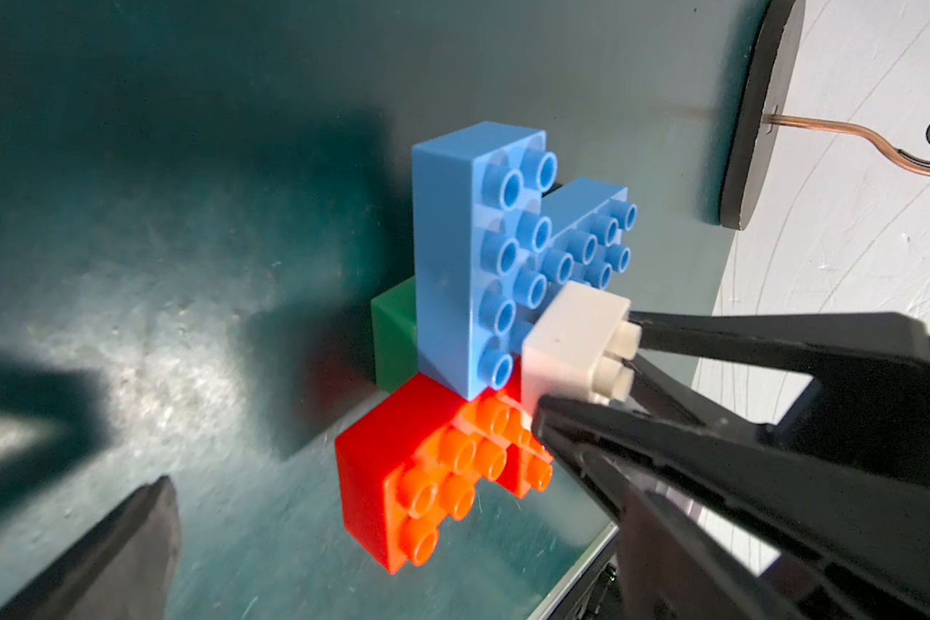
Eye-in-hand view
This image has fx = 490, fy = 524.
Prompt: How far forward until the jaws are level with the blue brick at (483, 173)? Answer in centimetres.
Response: 4.3

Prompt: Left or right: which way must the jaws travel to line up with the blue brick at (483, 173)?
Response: right

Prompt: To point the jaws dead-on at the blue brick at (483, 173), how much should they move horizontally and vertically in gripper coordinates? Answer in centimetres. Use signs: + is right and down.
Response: [1.8, -5.1]

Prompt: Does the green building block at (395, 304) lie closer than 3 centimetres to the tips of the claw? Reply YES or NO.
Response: NO

